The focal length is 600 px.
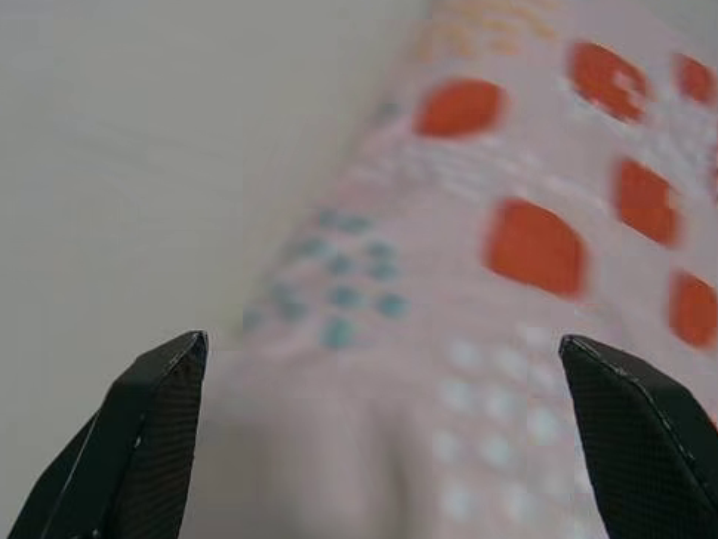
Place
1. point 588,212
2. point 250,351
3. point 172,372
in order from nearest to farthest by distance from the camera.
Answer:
point 172,372 → point 250,351 → point 588,212

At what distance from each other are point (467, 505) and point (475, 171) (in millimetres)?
185

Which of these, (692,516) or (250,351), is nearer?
(692,516)

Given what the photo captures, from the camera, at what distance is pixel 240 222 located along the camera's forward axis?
1.406 ft

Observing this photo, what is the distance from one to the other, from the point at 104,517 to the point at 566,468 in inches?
9.11

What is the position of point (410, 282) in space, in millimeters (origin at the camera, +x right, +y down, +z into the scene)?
(25, 7, 301)

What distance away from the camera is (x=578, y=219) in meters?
0.338

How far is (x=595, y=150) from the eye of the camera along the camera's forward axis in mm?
371

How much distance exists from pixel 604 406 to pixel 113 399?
0.077 metres

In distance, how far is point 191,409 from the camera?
0.102 meters

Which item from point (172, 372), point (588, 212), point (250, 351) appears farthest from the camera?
point (588, 212)

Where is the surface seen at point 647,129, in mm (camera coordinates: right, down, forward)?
(185, -90, 396)

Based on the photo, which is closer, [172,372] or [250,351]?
[172,372]

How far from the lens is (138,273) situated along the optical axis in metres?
0.393

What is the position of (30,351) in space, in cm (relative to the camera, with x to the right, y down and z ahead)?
(-19.6, 4.9, 35.2)

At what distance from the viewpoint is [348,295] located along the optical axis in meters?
0.298

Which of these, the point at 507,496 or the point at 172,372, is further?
the point at 507,496

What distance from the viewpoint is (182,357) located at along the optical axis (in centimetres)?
10.0

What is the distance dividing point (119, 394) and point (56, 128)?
17.08 inches

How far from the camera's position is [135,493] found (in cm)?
7.4

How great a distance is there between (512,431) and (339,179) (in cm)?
19.7

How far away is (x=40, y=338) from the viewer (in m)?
0.358
